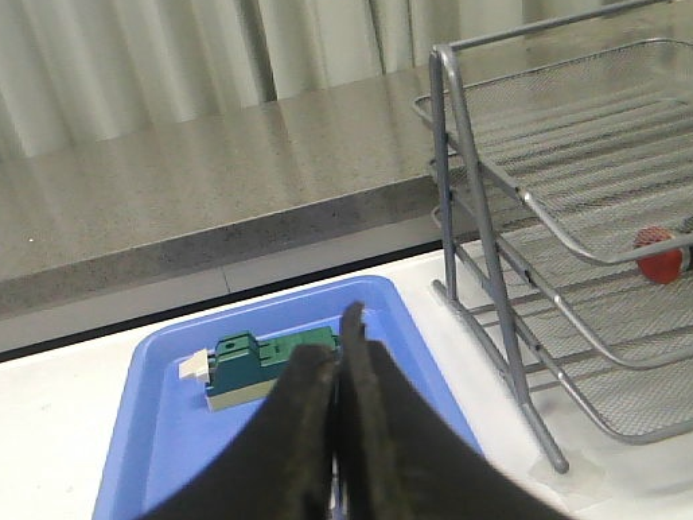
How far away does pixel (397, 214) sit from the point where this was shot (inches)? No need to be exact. 29
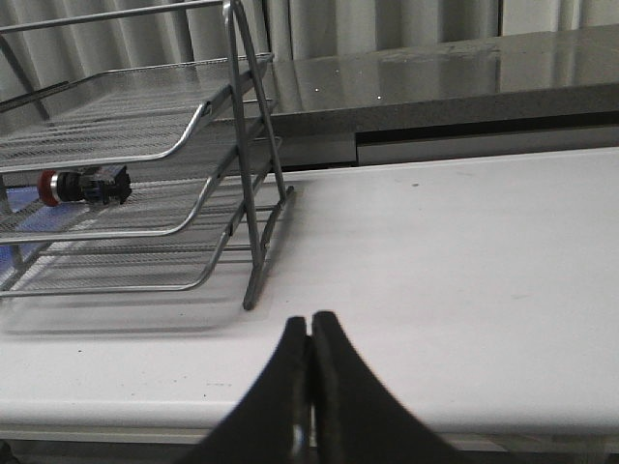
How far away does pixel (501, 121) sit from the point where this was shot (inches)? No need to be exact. 28
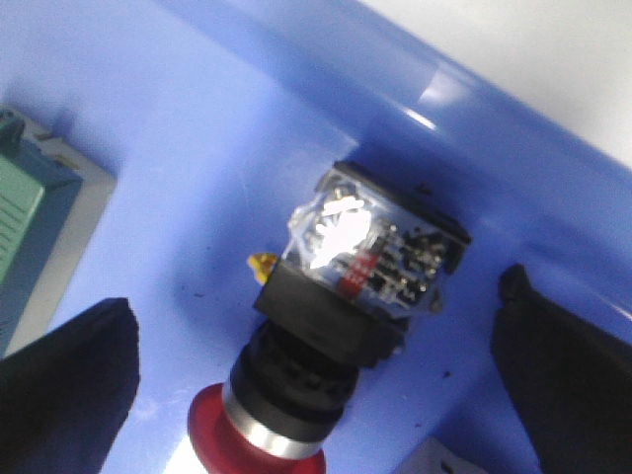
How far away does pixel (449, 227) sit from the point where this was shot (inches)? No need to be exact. 4
